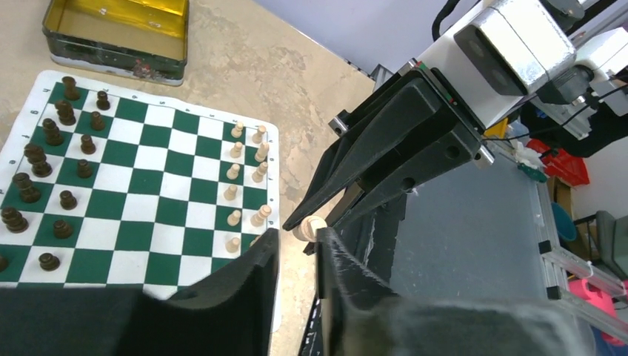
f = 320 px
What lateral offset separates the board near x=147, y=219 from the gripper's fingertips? Left: 8.1 inches
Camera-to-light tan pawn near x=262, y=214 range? 16.8 inches
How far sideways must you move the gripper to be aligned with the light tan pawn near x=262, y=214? Left: 2.6 inches
